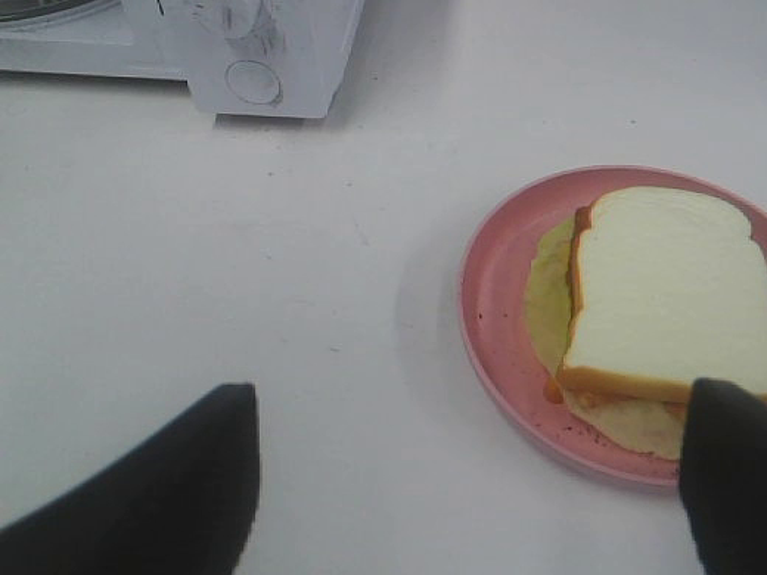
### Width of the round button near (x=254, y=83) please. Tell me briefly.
Best guess: 35 millimetres.

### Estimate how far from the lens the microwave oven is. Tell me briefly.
About 442 millimetres from the camera.

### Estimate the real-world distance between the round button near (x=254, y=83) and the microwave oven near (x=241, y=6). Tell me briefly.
69 millimetres or so.

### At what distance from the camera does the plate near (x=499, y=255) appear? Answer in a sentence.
Its depth is about 446 millimetres.

